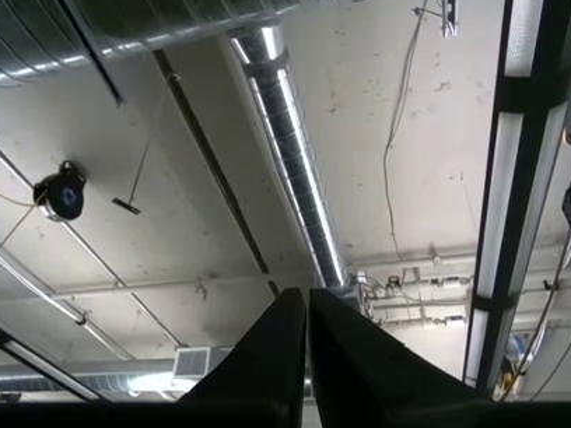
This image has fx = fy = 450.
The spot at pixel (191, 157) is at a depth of 240 cm.
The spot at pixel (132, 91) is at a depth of 213 cm.
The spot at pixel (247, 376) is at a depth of 6 cm.
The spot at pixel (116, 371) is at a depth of 377 cm.
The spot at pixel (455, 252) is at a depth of 283 cm.
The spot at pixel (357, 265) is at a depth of 293 cm.
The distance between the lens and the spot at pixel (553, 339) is 335 cm.
